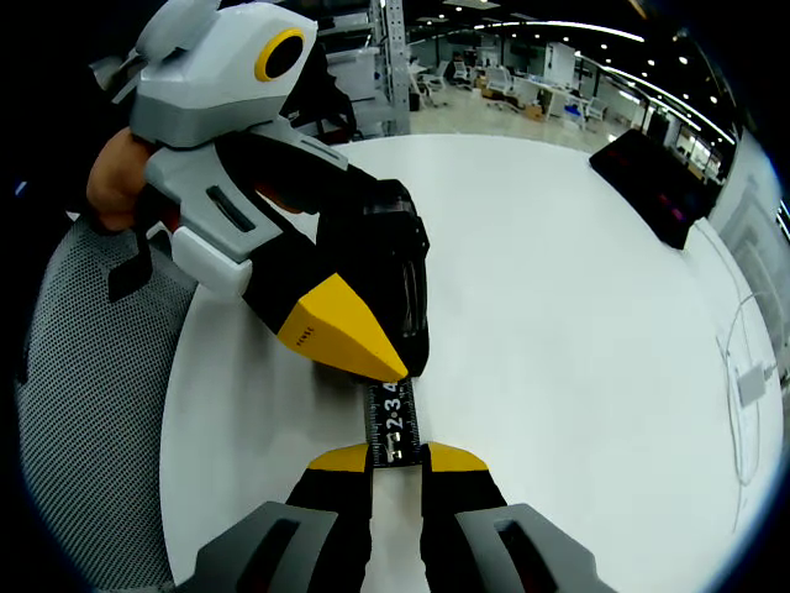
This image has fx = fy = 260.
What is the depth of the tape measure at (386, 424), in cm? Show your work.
Physical size ≈ 2.3 cm
Endpoints: (366, 427), (417, 421)
Size in the image = √((417 - 366)² + (427 - 421)²) = 51 px
Depth = focal length × physical size / size in the image = 260 × 2.3 / 51 = 11.7 cm
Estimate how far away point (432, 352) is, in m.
0.162
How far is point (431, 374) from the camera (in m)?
0.154
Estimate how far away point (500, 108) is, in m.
2.533
